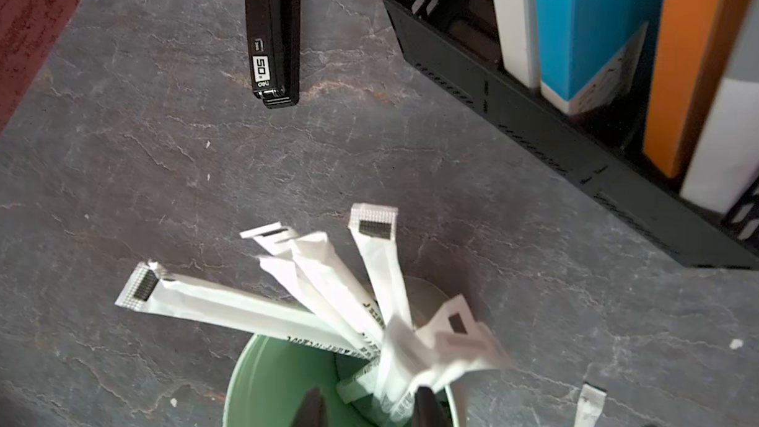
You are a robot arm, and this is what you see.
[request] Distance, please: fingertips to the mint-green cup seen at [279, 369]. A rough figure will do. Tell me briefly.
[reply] Close to 14 cm.
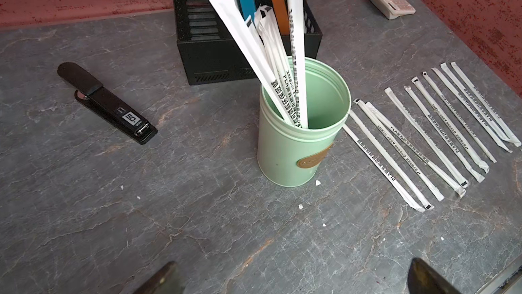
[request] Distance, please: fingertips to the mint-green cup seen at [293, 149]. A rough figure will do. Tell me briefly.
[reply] Close to 18 cm.
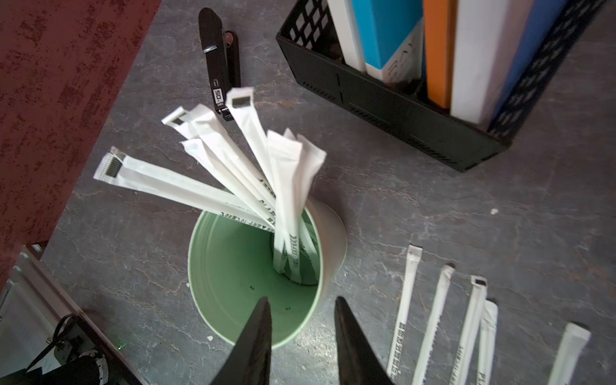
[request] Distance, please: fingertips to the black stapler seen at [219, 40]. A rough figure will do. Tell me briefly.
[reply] Close to 37 cm.
